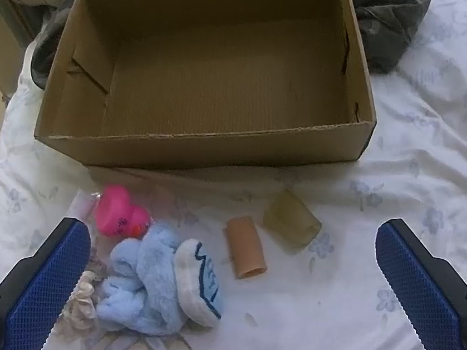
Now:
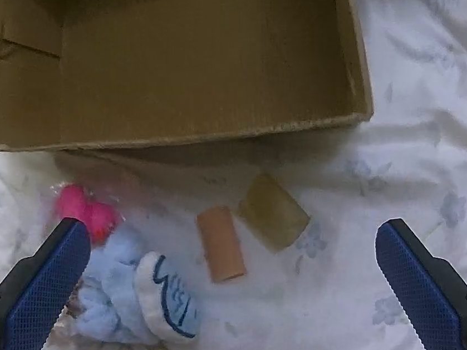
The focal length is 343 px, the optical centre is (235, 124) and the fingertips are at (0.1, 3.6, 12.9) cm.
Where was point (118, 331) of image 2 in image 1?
[140, 317]
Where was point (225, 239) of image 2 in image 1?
[248, 242]
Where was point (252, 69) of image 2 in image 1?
[277, 116]
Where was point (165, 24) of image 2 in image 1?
[206, 77]
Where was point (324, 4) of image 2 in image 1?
[334, 72]
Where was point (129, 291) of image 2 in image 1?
[168, 268]
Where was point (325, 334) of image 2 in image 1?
[336, 322]
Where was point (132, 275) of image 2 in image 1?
[171, 255]
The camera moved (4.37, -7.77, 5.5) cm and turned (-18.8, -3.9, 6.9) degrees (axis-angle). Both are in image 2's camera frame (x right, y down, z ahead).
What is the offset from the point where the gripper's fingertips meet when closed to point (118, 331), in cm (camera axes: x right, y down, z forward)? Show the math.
In image 1: (140, 317)
Lens distortion: too large to triangulate
Estimated depth ≈ 20.3 cm
Right of the camera ≈ -8.4 cm
Down from the camera ≈ 14.8 cm
Offset = (right, down, depth) - fingertips = (-8.4, 14.8, 20.3) - (0.1, 3.6, 12.9) = (-8.5, 11.2, 7.4) cm
Would closing now pinch that exact spot? no
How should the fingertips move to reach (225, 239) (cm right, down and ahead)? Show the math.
In image 1: (248, 242)
Lens distortion: small
With the camera's turn undone = (248, 242) rotated by (18.8, 3.9, -6.9) degrees = (277, 122)
Parallax in y = 122 - 239 = -117 px
Pixels from centre = 122 - 124 = -2 px
Depth = (focal length · move down - pixels from centre · move ahead) / parallax = (343 · (-7.77) - (-2) · 5.5) / (-117) = (-2665.11 - (-11)) / (-117) = -2654.11 / (-117) = 22.7 cm
Right of the camera ≈ -0.7 cm
Down from the camera ≈ 7.9 cm
Offset = (right, down, depth) - fingertips = (-0.7, 7.9, 22.7) - (0.1, 3.6, 12.9) = (-0.8, 4.3, 9.8) cm
Would closing now pinch that exact spot? no
